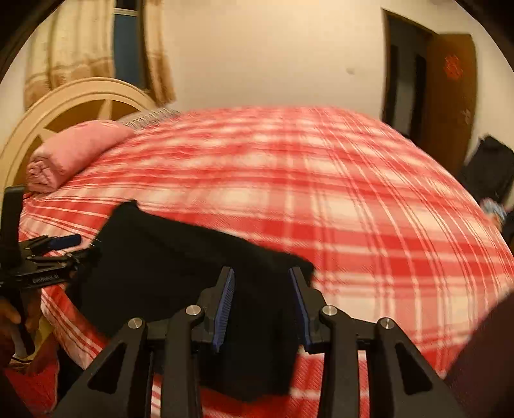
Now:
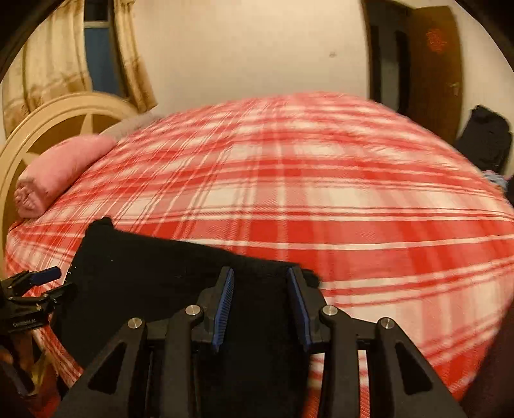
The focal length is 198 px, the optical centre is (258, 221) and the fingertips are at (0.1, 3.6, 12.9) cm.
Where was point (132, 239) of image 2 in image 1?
[156, 223]
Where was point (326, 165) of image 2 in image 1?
[331, 179]
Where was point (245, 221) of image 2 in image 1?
[258, 219]
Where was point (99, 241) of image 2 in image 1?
[121, 223]
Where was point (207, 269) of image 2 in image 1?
[221, 258]
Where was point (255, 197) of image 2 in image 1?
[268, 201]
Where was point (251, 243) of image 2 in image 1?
[262, 238]
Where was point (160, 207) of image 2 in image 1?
[181, 199]
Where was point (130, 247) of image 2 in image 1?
[150, 233]
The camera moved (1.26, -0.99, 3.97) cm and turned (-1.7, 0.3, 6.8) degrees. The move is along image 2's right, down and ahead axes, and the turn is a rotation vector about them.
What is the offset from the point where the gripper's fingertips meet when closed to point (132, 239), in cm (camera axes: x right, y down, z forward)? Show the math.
Match in image 1: (156, 223)
Lens distortion: too large to triangulate
Estimated depth ≈ 17.8 cm
Right of the camera ≈ -13.4 cm
Down from the camera ≈ 1.9 cm
From the fingertips = (right, down, depth) − fingertips = (-13.4, 1.9, 17.8) − (0.1, 3.6, 12.9) = (-13.5, -1.7, 4.9) cm
Is that point where the fingertips would close? no
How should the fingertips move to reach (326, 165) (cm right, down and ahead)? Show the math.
Match in image 1: (331, 179)
Lens distortion: small
Without the rotation = (331, 179) rotated by (1.7, -0.3, -6.8) degrees = (325, 165)
Shift in x = 325 − 326 = -1 px, too small to triangulate
Estimated depth ≈ 29.1 cm
Right of the camera ≈ 10.7 cm
Down from the camera ≈ -8.9 cm
From the fingertips = (right, down, depth) − fingertips = (10.7, -8.9, 29.1) − (0.1, 3.6, 12.9) = (10.6, -12.5, 16.2) cm
Is that point where the fingertips would close? no
